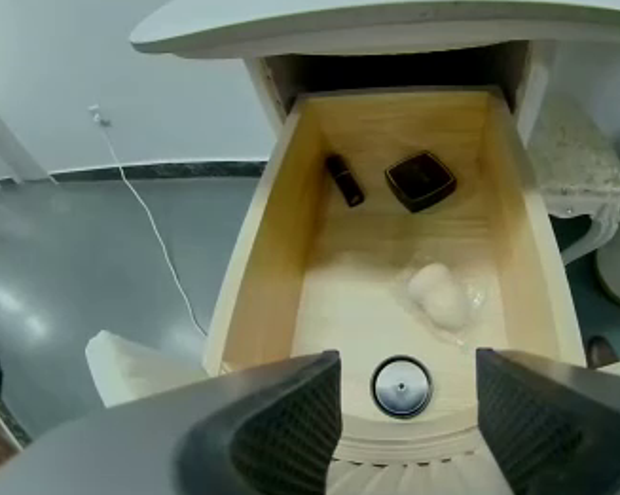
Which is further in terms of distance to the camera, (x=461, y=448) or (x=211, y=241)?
(x=211, y=241)

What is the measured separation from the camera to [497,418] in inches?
2.83

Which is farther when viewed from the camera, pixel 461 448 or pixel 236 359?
pixel 236 359

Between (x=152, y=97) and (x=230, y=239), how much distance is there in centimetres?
61.2

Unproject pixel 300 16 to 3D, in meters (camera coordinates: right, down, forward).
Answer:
(-0.010, -0.091, 0.096)

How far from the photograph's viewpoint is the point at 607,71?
1.098ft

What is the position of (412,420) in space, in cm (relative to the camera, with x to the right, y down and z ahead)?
(7.4, 14.4, 20.7)

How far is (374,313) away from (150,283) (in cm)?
112.3

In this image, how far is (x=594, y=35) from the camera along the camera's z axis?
0.071 metres

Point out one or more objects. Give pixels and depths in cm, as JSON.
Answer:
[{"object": "dark tube", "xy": [346, 183], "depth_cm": 33.2}, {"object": "round knob", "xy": [404, 387], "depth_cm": 21.9}, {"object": "black compact", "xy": [419, 183], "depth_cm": 29.8}, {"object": "wooden drawer", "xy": [268, 283], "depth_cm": 23.1}, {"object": "white table", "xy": [364, 0], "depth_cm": 8.6}, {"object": "white puff", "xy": [442, 294], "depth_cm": 22.6}]

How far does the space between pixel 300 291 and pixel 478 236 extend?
19.2cm

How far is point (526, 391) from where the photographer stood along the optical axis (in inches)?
2.23

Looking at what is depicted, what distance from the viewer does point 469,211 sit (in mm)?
277

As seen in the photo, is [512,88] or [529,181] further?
[512,88]

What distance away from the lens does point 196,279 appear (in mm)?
1077

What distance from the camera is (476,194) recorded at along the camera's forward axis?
0.922 ft

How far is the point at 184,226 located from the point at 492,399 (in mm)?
1300

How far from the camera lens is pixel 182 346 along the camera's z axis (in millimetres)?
969
